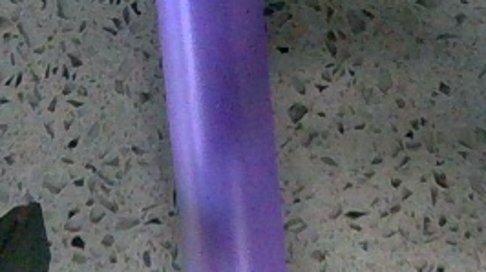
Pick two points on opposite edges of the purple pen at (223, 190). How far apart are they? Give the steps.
Real size ≈ 1.5 cm
Edge pixels: (178, 195), (278, 185)
Size in pixels = sqrt((278 - 178)^2 + (195 - 185)^2) = 100 px
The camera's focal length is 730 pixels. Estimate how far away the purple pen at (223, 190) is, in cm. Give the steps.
Distance from the camera = focal length * real size / size in pixels = 730 * 1.5 / 100 = 10.9 cm
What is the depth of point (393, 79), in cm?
11.7
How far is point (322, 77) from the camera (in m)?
0.117
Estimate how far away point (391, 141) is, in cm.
11.8
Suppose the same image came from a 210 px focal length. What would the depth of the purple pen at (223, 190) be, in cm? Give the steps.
Distance from the camera = focal length * real size / size in pixels = 210 * 1.5 / 100 = 3.1 cm
